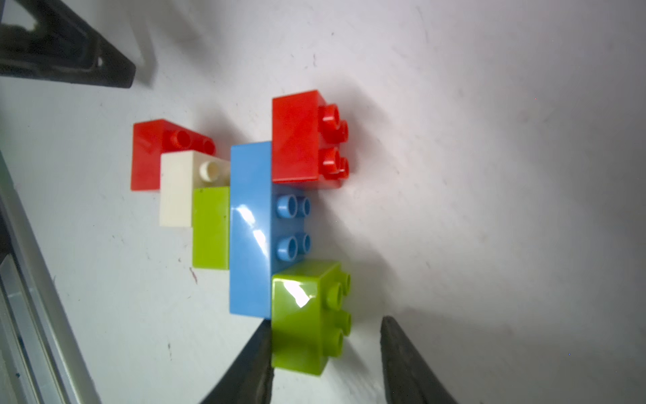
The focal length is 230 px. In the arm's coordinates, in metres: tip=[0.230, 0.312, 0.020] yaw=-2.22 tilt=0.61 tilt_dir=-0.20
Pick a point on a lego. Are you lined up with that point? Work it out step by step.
Lego: at (160, 136)
Where the gripper would land if lowered vertically: (324, 330)
Gap right in the picture ~ -0.077 m
Gap up in the picture ~ 0.080 m
Picture right, in the arm's axes = (cos(yaw), sin(yaw)) = (cos(-2.22), sin(-2.22)) = (-0.605, -0.797)
Picture up, in the arm's axes = (-sin(yaw), cos(yaw)) = (0.797, -0.605)
Move = gap right * picture right + gap up * picture up = -0.077 * (-0.605, -0.797) + 0.080 * (0.797, -0.605) = (0.110, 0.013) m
Goal = tip + move = (0.230, 0.312) + (0.110, 0.013) = (0.340, 0.325) m
Length of the move = sqrt(0.110**2 + 0.013**2) = 0.111 m
Lined up (within 0.02 m)? 0.111 >= 0.02, so no
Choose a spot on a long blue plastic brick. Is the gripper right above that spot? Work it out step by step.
Long blue plastic brick: at (261, 199)
Where the gripper would land if lowered vertically: (324, 330)
Gap right in the picture ~ -0.019 m
Gap up in the picture ~ 0.050 m
Picture right, in the arm's axes = (cos(yaw), sin(yaw)) = (cos(-2.22), sin(-2.22)) = (-0.605, -0.797)
Picture up, in the arm's axes = (-sin(yaw), cos(yaw)) = (0.797, -0.605)
Move = gap right * picture right + gap up * picture up = -0.019 * (-0.605, -0.797) + 0.050 * (0.797, -0.605) = (0.051, -0.015) m
Goal = tip + move = (0.230, 0.312) + (0.051, -0.015) = (0.281, 0.297) m
Length of the move = sqrt(0.051**2 + (-0.015)**2) = 0.053 m
Lined up (within 0.02 m)? 0.053 >= 0.02, so no
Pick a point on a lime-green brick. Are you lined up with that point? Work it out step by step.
Lime-green brick: at (310, 288)
Where the gripper would land if lowered vertically: (324, 330)
Gap right in the picture ~ 0.001 m
Gap up in the picture ~ 0.021 m
Picture right, in the arm's axes = (cos(yaw), sin(yaw)) = (cos(-2.22), sin(-2.22)) = (-0.605, -0.797)
Picture up, in the arm's axes = (-sin(yaw), cos(yaw)) = (0.797, -0.605)
Move = gap right * picture right + gap up * picture up = 0.001 * (-0.605, -0.797) + 0.021 * (0.797, -0.605) = (0.016, -0.014) m
Goal = tip + move = (0.230, 0.312) + (0.016, -0.014) = (0.246, 0.298) m
Length of the move = sqrt(0.016**2 + (-0.014)**2) = 0.021 m
Lined up (within 0.02 m)? 0.021 >= 0.02, so no
